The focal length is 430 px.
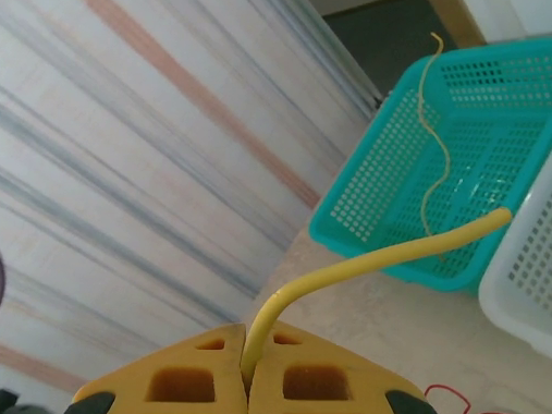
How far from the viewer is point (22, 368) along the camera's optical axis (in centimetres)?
66.6

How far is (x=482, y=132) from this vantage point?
66.0 cm

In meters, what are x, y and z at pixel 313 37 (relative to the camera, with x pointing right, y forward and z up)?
(0.071, 0.817, 0.327)

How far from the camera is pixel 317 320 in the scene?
675mm

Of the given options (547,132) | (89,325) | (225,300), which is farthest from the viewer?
(225,300)

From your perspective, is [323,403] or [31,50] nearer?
[323,403]

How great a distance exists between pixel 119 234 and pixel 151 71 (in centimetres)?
27.8

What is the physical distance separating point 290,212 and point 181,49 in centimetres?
38.4

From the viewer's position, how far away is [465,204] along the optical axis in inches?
24.03

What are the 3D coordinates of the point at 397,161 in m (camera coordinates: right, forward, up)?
(0.194, 0.695, 0.073)

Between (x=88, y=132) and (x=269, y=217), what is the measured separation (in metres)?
0.379

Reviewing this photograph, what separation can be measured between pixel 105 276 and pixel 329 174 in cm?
49.3

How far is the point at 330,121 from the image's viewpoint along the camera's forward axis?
35.50 inches

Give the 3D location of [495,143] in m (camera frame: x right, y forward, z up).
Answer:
(0.316, 0.634, 0.093)

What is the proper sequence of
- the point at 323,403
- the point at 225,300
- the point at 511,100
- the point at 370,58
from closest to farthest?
the point at 323,403 < the point at 511,100 < the point at 225,300 < the point at 370,58

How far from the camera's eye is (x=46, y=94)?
608 millimetres

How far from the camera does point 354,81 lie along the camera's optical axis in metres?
0.887

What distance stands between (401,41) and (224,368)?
2.721m

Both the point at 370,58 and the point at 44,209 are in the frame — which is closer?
the point at 44,209

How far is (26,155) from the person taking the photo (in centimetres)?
60.9

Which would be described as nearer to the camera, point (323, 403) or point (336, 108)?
point (323, 403)

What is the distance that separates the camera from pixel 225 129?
778mm

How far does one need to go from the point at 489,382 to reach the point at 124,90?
0.629 metres
